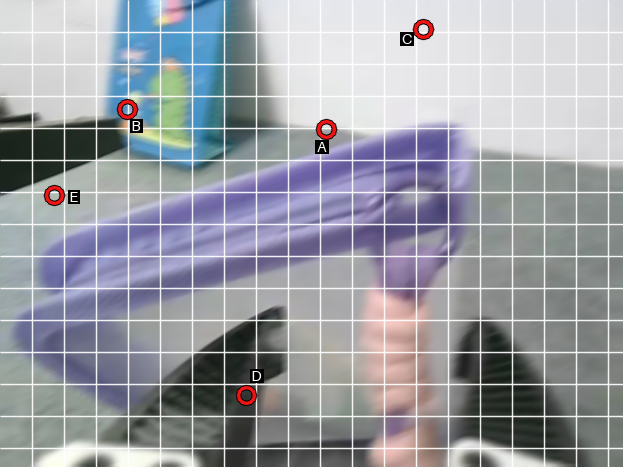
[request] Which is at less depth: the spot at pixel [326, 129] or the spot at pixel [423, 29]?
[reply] The spot at pixel [423, 29]
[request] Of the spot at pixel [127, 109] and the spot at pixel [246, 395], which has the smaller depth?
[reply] The spot at pixel [246, 395]
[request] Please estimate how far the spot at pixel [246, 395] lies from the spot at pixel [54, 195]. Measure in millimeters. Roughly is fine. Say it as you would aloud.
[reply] Five hundred eighty-five millimetres
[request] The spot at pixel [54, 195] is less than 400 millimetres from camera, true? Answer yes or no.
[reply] No
